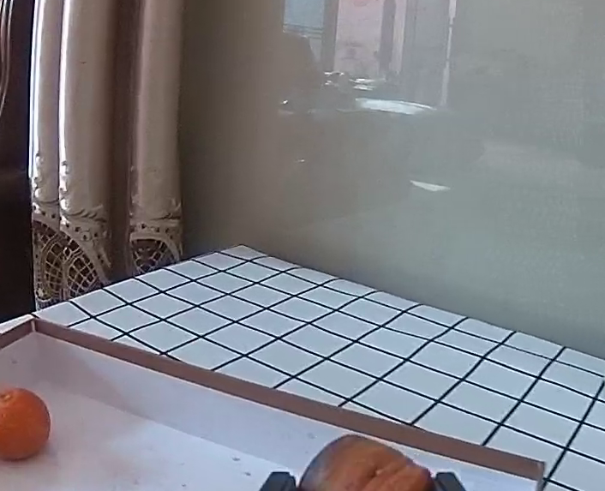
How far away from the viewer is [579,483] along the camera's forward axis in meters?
0.329

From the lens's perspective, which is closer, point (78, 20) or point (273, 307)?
point (273, 307)

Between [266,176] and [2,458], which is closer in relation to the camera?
[2,458]

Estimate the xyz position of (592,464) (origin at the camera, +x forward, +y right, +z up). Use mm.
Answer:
(346, 178, -132)

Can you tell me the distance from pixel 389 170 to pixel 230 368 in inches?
10.70

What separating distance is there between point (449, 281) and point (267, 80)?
0.298 metres

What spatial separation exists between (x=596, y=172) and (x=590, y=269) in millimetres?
84

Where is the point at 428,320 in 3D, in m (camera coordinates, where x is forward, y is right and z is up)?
(0.548, 0.110, -0.064)

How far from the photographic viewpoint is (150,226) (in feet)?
2.415

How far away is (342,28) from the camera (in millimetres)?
626

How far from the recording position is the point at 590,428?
387mm

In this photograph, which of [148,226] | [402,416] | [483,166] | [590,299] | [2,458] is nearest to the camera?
[2,458]

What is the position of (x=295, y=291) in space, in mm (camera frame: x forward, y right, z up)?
(600, -7, -43)

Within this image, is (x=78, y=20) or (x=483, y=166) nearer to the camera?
(x=483, y=166)

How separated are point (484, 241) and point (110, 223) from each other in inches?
16.92

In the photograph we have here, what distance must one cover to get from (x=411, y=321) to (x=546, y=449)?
200mm

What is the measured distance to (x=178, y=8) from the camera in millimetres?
678

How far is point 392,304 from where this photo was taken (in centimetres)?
58.0

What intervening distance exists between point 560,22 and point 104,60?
1.553 feet

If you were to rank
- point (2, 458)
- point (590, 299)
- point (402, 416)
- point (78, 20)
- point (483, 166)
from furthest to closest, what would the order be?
point (78, 20) > point (483, 166) > point (590, 299) > point (402, 416) > point (2, 458)

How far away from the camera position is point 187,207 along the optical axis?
0.803m

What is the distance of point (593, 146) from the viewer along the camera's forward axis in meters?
0.492

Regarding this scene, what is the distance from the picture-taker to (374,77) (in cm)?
61.3
